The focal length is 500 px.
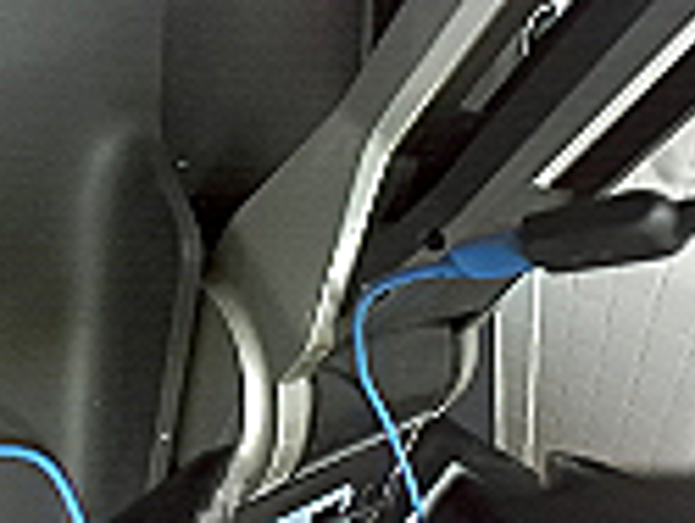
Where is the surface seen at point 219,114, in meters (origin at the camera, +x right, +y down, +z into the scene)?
(-0.077, -0.088, 0.295)

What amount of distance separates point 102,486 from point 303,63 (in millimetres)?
285

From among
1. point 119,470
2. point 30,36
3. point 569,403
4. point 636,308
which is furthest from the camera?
point 569,403

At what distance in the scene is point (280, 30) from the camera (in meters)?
0.324

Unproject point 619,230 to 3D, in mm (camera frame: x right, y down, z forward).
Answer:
(53, -6, 105)

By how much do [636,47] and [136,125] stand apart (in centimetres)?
19.5

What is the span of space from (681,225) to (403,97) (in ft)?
0.359

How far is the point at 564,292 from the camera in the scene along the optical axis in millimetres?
1251

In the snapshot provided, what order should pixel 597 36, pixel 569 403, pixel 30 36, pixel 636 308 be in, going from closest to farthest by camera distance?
pixel 597 36 → pixel 30 36 → pixel 636 308 → pixel 569 403

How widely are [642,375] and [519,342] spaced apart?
12.29 inches

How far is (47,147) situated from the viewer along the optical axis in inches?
7.90

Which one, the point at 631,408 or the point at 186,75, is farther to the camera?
the point at 631,408

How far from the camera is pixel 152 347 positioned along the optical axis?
0.222m

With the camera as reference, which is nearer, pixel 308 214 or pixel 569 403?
pixel 308 214

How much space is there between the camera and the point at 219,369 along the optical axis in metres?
0.220

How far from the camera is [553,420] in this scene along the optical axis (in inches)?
60.29

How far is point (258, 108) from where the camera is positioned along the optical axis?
0.317 metres

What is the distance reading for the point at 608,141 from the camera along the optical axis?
241mm

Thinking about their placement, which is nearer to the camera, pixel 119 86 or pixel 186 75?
pixel 119 86

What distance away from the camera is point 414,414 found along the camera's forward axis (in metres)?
0.297

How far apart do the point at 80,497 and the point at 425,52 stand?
0.848 feet

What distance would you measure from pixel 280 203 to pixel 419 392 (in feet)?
0.474

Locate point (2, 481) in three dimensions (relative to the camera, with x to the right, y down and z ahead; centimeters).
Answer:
(-15.9, 10.2, 21.1)
